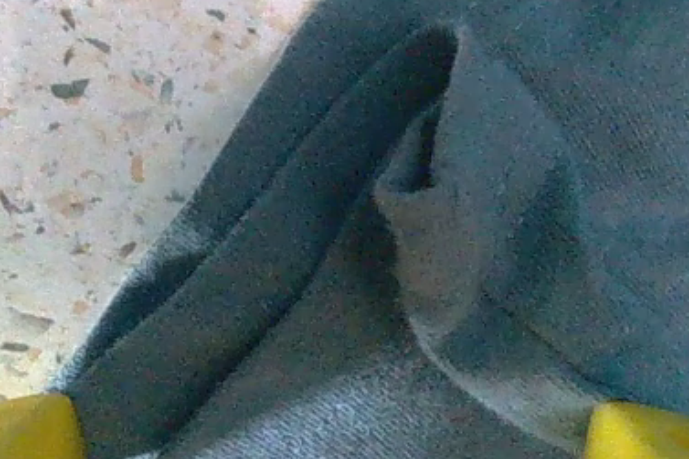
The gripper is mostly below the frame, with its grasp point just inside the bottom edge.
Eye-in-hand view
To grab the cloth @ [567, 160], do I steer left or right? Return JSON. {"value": "right"}
